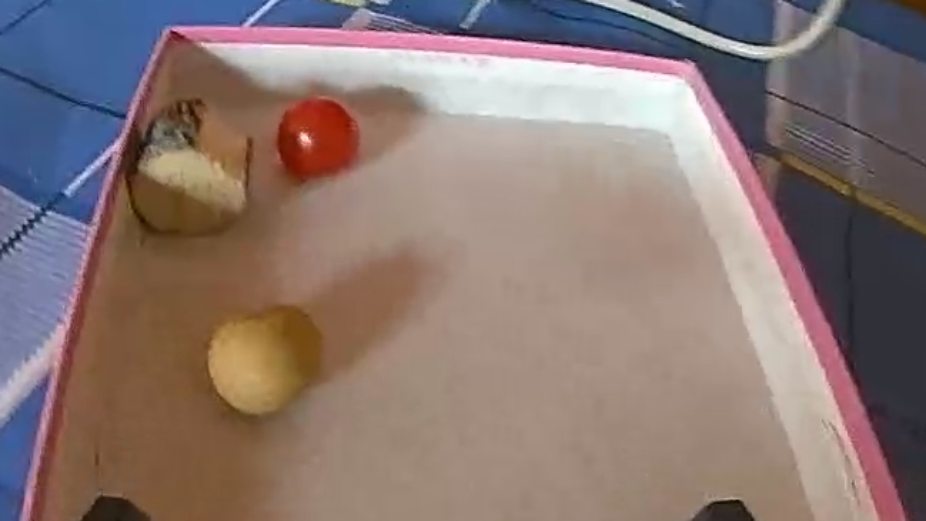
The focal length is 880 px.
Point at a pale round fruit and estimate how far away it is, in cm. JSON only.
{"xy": [260, 357], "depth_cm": 19.8}
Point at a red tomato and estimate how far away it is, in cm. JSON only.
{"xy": [316, 132], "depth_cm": 25.9}
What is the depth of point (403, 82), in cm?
29.4
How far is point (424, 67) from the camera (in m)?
0.29
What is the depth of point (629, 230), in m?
0.27
